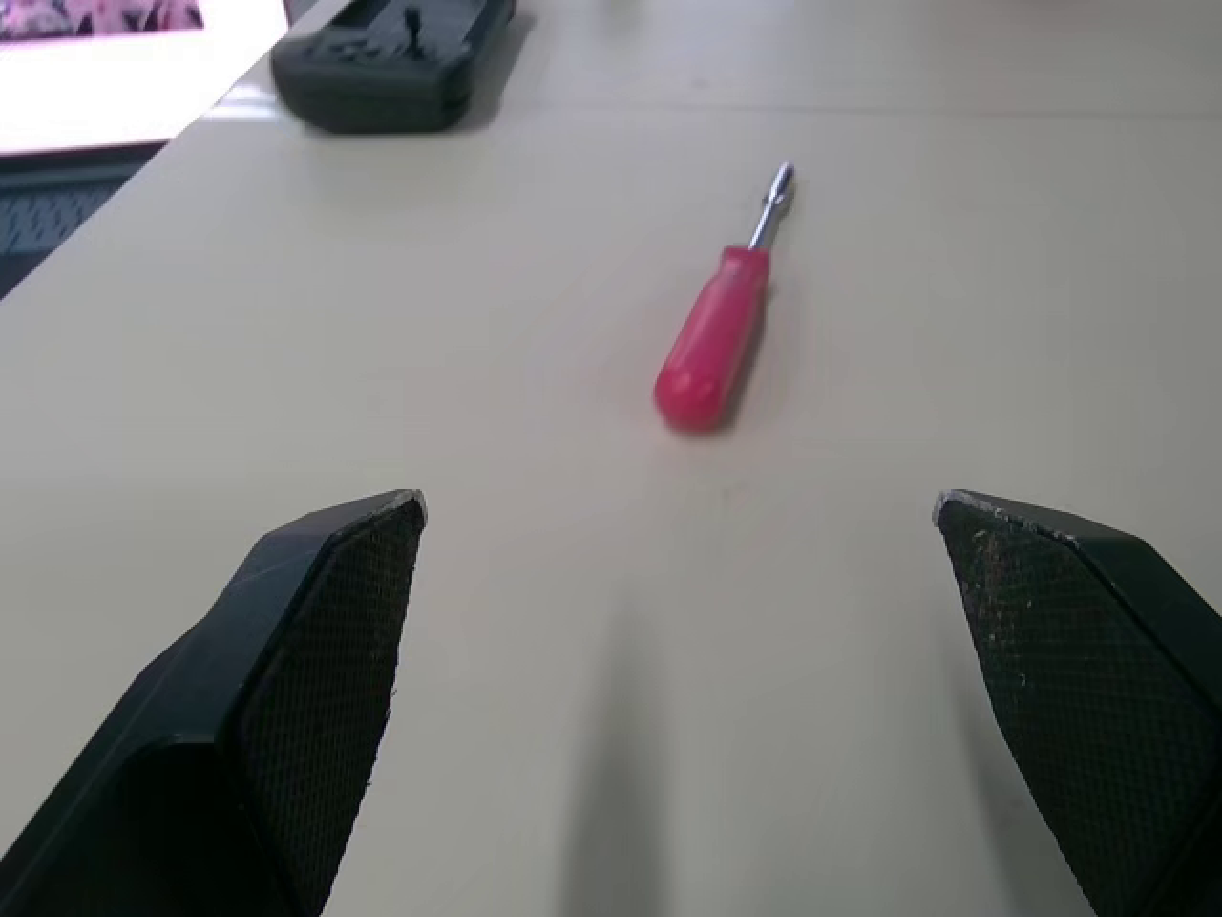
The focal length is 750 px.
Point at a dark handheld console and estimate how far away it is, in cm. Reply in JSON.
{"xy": [392, 44], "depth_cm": 39.2}
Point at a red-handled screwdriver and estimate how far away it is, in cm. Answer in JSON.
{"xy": [715, 354], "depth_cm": 22.6}
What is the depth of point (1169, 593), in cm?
6.6
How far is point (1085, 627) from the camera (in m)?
0.071
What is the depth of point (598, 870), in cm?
14.1
